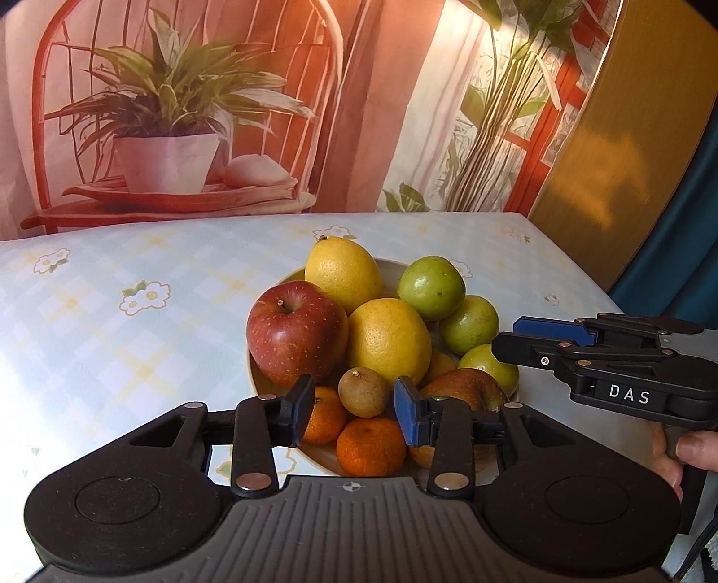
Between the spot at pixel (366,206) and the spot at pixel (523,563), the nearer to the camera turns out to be the spot at pixel (523,563).
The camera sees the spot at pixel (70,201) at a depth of 0.33 metres.
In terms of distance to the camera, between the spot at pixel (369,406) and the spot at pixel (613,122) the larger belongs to the spot at pixel (613,122).
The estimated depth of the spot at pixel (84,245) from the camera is 0.26 metres.
